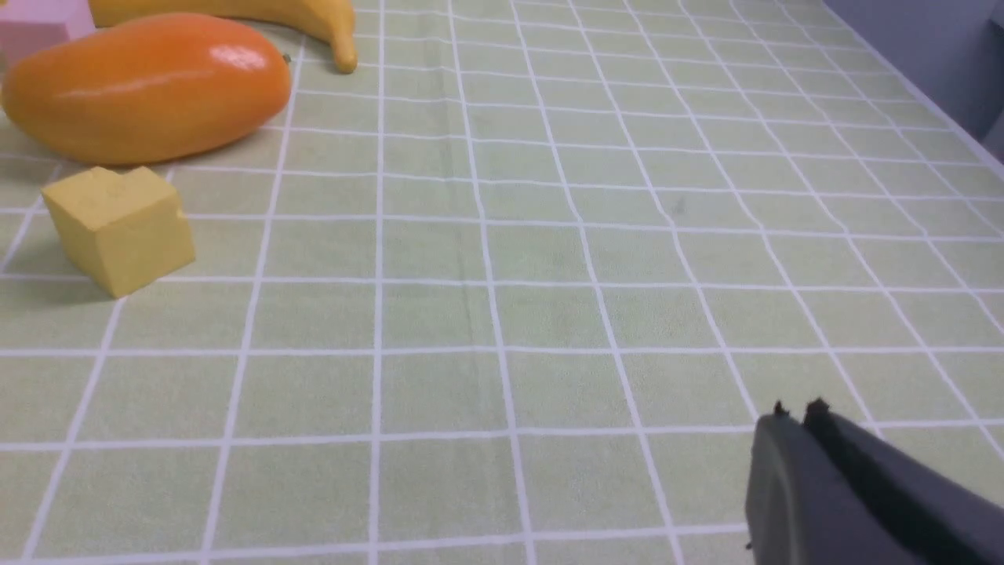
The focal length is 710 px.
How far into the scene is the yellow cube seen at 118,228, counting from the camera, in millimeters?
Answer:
About 261 millimeters
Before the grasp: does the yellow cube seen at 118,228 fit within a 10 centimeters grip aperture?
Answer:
Yes
